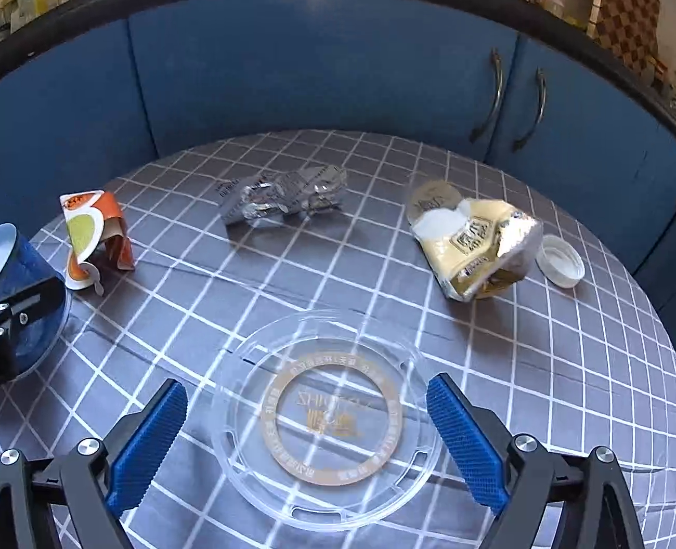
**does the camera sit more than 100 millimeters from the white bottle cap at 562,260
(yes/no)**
Yes

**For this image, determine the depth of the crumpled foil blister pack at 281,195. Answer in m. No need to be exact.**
0.17 meters

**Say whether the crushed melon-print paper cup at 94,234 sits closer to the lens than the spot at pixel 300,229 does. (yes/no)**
Yes

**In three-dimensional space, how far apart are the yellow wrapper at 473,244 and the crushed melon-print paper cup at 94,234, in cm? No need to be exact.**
19 centimeters

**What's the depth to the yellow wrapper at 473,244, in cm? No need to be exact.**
16 centimeters

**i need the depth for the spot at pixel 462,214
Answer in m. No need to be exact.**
0.18 meters

